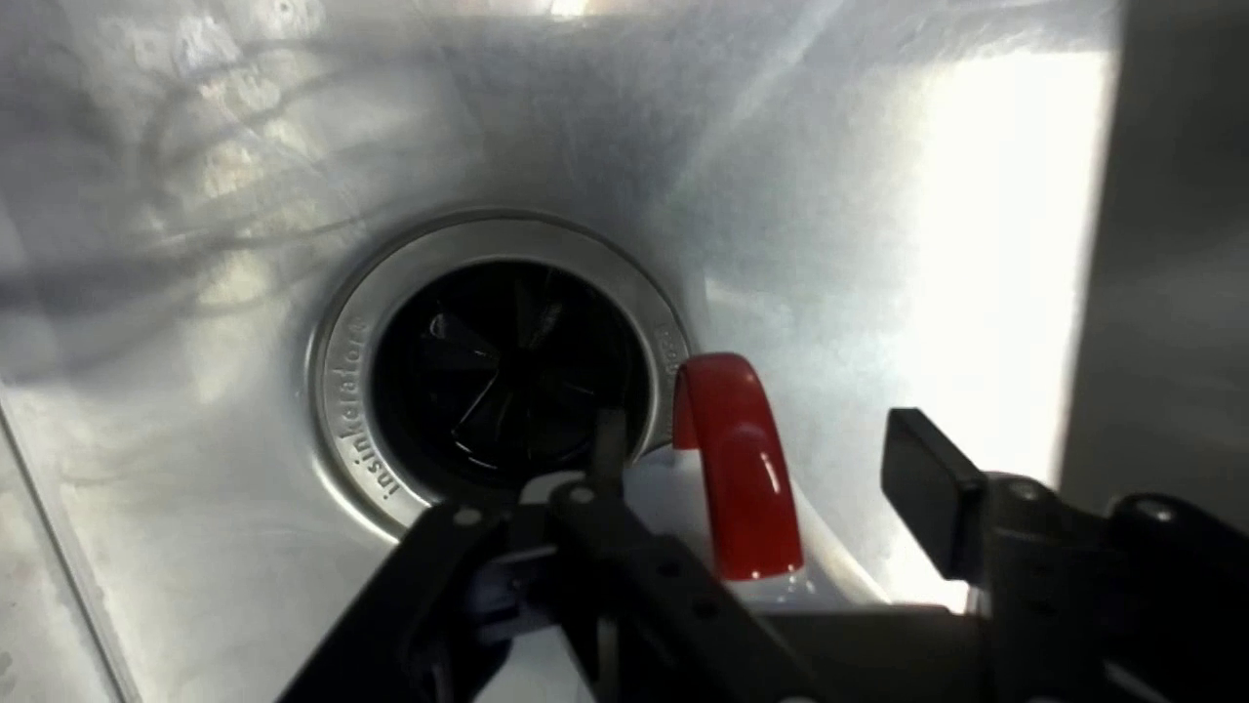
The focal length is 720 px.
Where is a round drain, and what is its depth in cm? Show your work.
Location: (504, 330)
Edges: (321, 422), (659, 295)
Apparent size = √((659 - 321)² + (422 - 295)²) = 361 px
Physical size ≈ 10.8 cm
Distance from the camera = focal length · physical size / apparent size = 720 · 10.8 / 361 = 21.5 cm
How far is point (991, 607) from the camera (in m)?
0.09
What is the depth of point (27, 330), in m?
0.20
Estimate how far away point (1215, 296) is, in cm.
22.5
